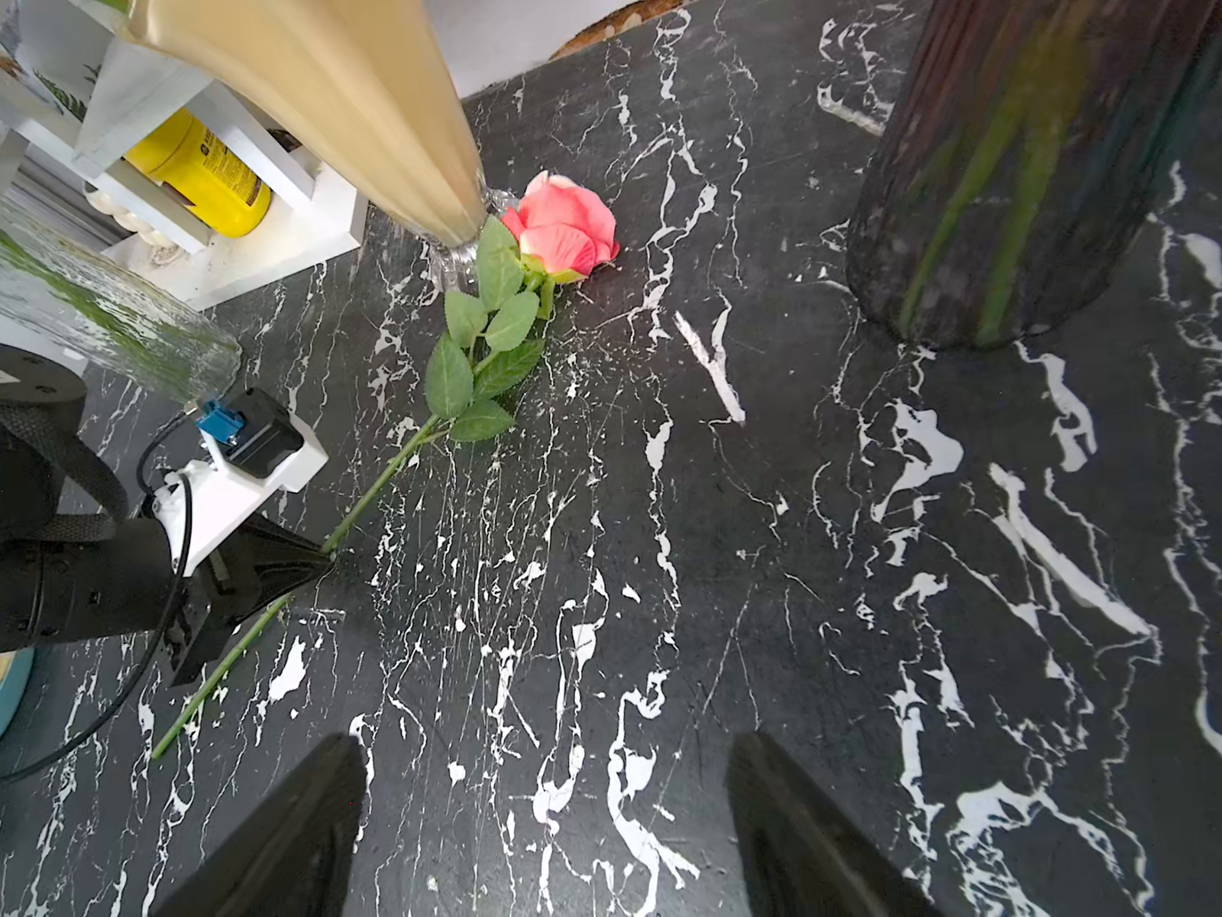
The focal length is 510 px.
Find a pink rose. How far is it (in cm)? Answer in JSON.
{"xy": [566, 221], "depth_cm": 32.6}
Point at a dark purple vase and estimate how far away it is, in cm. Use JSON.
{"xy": [1010, 183], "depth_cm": 17.5}
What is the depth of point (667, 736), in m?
0.247
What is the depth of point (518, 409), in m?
0.346
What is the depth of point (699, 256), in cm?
32.4
